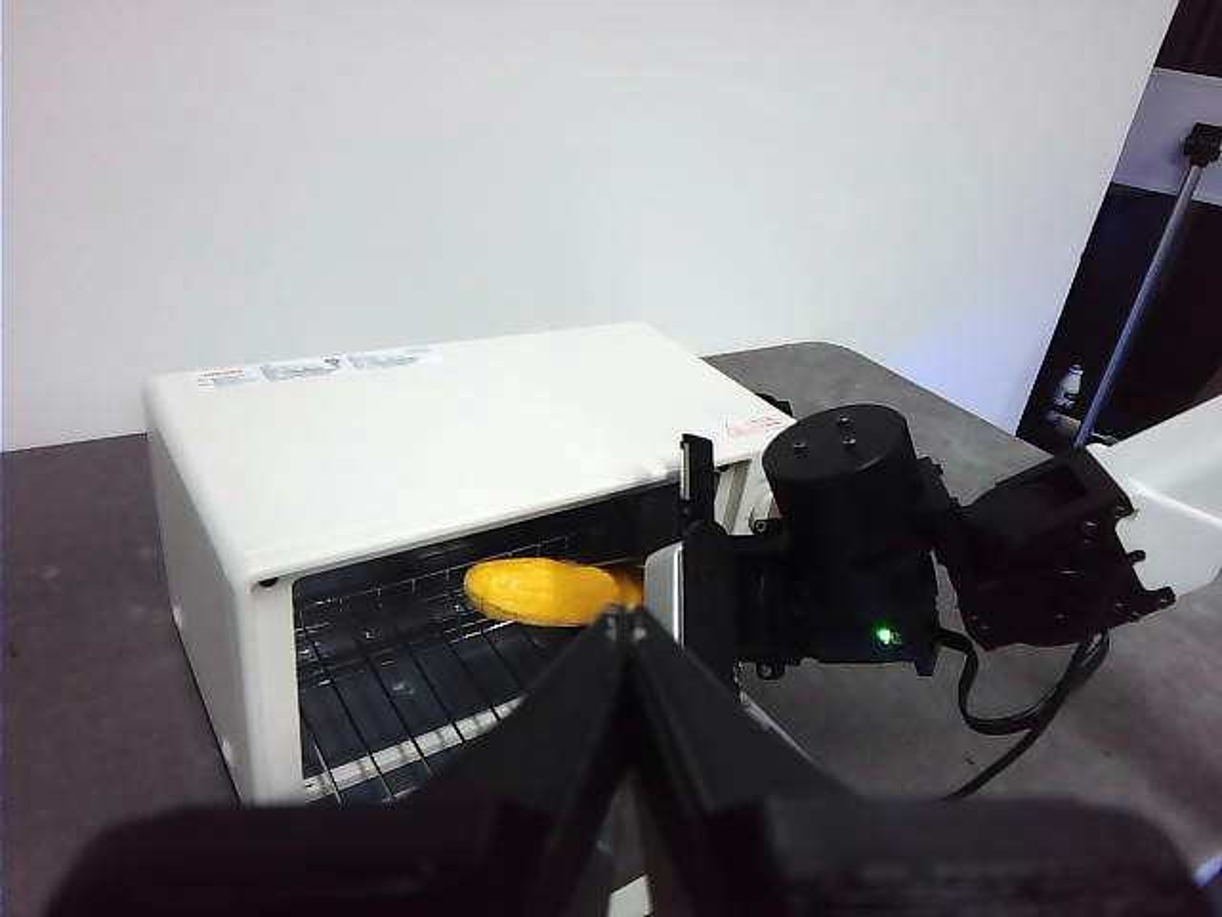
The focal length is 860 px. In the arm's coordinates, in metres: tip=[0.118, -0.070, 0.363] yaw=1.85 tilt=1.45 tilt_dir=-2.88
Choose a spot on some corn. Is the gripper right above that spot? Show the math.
Corn: at (545, 591)
Going straight down, the gripper lands: below the image
Error right in the image ≈ -0.018 m
Error up in the image ≈ 0.280 m
Image right, in the arm's axes = (cos(yaw), sin(yaw)) = (cos(1.85), sin(1.85)) = (-0.276, 0.961)
Image up, in the arm's axes = (-sin(yaw), cos(yaw)) = (-0.961, -0.276)
Move = error right · image right + error up · image up = -0.018 · (-0.276, 0.961) + 0.280 · (-0.961, -0.276) = (-0.264, -0.095) m
Goal = tip + move = (0.118, -0.070) + (-0.264, -0.095) = (-0.146, -0.165) m
Length of the move = √((-0.264)² + (-0.095)²) = 0.281 m
Lined up (within 0.02 m)? 0.281 ≥ 0.02, so no
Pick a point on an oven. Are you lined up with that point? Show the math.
Oven: at (461, 430)
Going straight down, the gripper lands: below the image
Error right in the image ≈ -0.076 m
Error up in the image ≈ 0.346 m
Image right, in the arm's axes = (cos(yaw), sin(yaw)) = (cos(1.85), sin(1.85)) = (-0.276, 0.961)
Image up, in the arm's axes = (-sin(yaw), cos(yaw)) = (-0.961, -0.276)
Move = error right · image right + error up · image up = -0.076 · (-0.276, 0.961) + 0.346 · (-0.961, -0.276) = (-0.312, -0.169) m
Goal = tip + move = (0.118, -0.070) + (-0.312, -0.169) = (-0.194, -0.239) m
Length of the move = √((-0.312)² + (-0.169)²) = 0.355 m
Lined up (within 0.02 m)? 0.355 ≥ 0.02, so no
